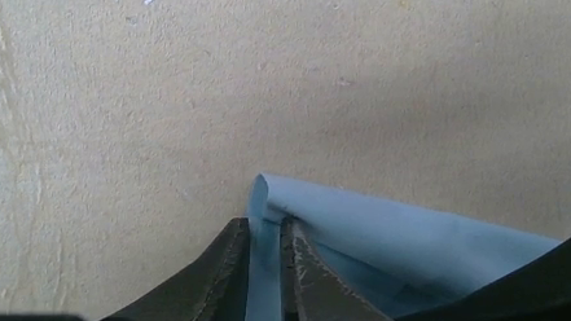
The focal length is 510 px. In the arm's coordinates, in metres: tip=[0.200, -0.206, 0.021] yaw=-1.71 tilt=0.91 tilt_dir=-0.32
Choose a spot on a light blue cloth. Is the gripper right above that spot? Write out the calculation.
Light blue cloth: pixel (413, 259)
Spot straight below the gripper: (264, 228)
Gap right in the picture ≈ 0.046 m
Gap up in the picture ≈ -0.010 m
Picture right, in the arm's axes = (cos(yaw), sin(yaw)) = (cos(-1.71), sin(-1.71)) = (-0.139, -0.990)
Picture up, in the arm's axes = (-sin(yaw), cos(yaw)) = (0.990, -0.139)
Move = gap right * picture right + gap up * picture up = 0.046 * (-0.139, -0.990) + (-0.010) * (0.990, -0.139) = (-0.016, -0.044) m
Goal = tip + move = (0.200, -0.206) + (-0.016, -0.044) = (0.184, -0.250) m
Length of the move = sqrt((-0.016)^2 + (-0.044)^2) = 0.047 m
Lined up (within 0.02 m)? 0.047 >= 0.02, so no
